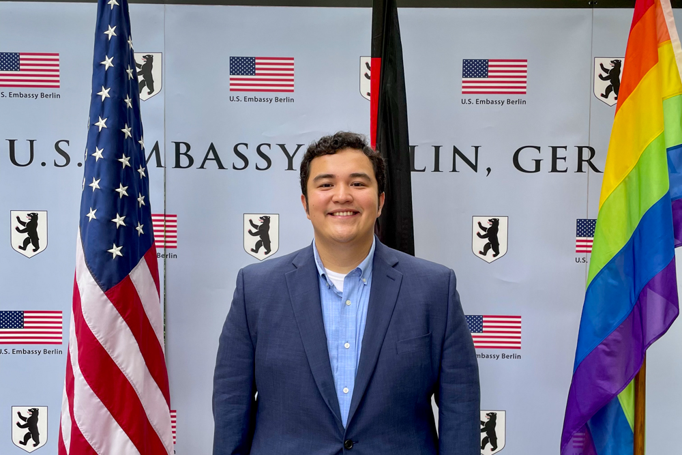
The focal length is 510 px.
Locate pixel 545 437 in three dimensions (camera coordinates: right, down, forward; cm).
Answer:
(101, 104, 251)

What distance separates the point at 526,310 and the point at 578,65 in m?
1.20

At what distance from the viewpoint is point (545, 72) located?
2438 mm

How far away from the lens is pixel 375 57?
208 cm

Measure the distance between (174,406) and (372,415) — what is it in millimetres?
1510

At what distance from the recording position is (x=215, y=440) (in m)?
1.44

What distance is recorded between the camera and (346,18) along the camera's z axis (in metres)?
2.44

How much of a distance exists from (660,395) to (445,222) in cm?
136

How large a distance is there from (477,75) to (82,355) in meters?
2.09

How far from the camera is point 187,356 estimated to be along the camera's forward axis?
2.47 m

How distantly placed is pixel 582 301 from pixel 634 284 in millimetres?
701

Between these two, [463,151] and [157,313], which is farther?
[463,151]

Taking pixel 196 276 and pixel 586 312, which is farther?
pixel 196 276

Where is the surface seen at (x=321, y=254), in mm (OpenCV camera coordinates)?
(-57, 80, 1487)

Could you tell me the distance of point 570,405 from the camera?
185cm

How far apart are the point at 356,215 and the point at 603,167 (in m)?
1.65

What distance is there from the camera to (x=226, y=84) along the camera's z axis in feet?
8.03

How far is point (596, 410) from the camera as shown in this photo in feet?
5.86

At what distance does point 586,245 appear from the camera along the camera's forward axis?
246 cm

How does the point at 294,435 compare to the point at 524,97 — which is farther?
the point at 524,97

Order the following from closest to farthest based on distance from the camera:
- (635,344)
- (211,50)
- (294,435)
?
1. (294,435)
2. (635,344)
3. (211,50)

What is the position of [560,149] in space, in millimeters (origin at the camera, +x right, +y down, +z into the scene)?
(1054, -377, 2445)

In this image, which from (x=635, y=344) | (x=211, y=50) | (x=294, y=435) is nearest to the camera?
(x=294, y=435)
